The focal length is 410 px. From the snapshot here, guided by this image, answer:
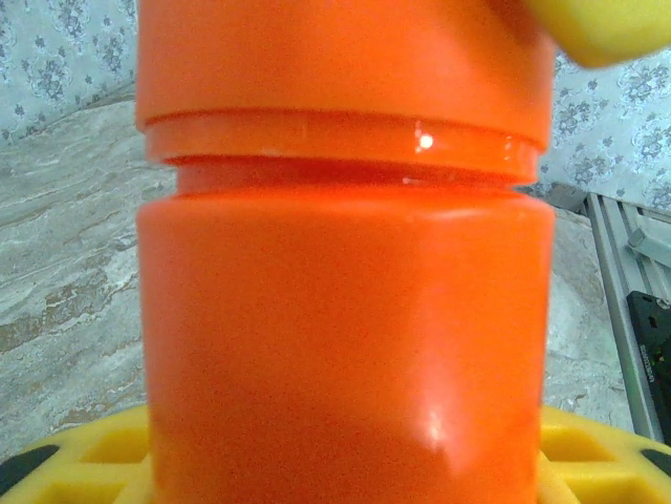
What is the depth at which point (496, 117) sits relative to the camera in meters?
0.049

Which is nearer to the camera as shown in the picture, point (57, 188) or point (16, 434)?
point (16, 434)

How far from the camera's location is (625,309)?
1.490 ft

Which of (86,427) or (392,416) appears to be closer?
(392,416)

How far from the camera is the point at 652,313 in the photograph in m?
0.444

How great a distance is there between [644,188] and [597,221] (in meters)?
0.104

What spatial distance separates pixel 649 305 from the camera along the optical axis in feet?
1.485

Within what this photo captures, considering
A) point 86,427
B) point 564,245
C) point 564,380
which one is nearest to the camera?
point 86,427

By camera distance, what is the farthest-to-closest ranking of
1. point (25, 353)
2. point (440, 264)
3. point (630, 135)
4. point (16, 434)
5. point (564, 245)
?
point (630, 135) → point (564, 245) → point (25, 353) → point (16, 434) → point (440, 264)

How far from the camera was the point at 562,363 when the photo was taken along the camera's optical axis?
382 mm

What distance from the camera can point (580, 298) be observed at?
452 mm

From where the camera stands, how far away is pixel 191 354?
1.95 inches

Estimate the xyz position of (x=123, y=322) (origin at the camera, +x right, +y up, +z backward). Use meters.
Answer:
(-0.179, -0.058, -0.336)

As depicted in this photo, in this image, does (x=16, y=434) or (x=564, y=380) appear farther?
(x=564, y=380)

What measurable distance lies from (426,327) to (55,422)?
32.3 cm

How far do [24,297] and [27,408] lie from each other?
0.340ft

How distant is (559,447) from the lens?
0.224ft

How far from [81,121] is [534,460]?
0.634 meters

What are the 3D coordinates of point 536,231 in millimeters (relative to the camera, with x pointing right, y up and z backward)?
(25, 3, -53)

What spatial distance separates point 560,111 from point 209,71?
639mm

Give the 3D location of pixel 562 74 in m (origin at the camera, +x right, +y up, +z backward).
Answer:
(0.295, 0.237, -0.542)

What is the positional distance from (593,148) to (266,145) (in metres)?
0.669

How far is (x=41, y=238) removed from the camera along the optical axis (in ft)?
1.260
